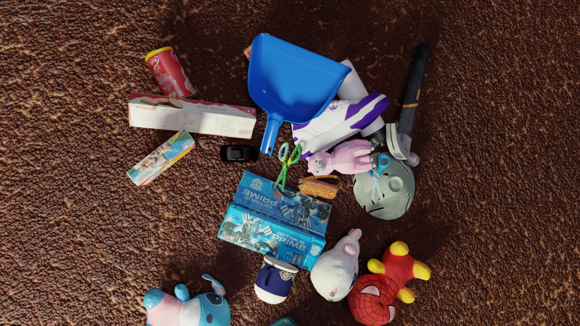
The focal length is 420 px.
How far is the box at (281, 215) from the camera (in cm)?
98.5
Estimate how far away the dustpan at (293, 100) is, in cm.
95.6
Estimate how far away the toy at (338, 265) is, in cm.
97.7
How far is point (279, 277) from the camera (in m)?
0.910
